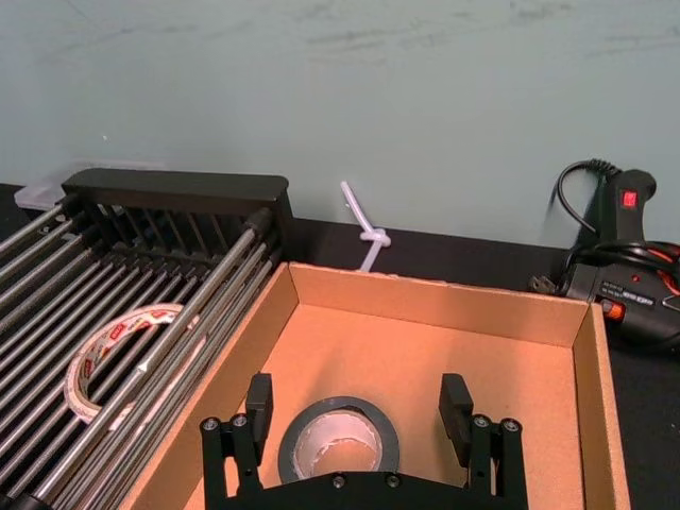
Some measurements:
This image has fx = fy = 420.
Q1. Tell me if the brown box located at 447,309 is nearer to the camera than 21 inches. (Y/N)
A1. Y

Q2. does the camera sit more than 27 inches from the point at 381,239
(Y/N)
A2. N

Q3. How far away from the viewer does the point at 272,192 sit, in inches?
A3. 11.2 inches

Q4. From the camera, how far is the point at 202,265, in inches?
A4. 14.0 inches

